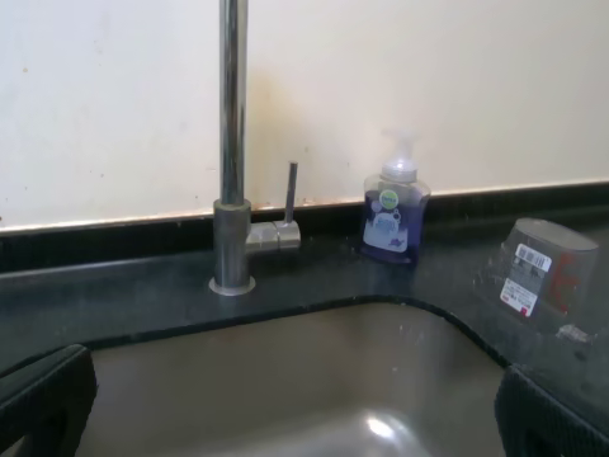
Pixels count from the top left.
[INFO] fingertips to the chrome faucet at [230, 152] along approach axis: 27.2 cm.
[INFO] fingers to the pump bottle at [397, 210] forward along the tool axis: 33.4 cm.
[INFO] end effector lateral offset to the chrome faucet at [230, 152]: 7.7 cm left.
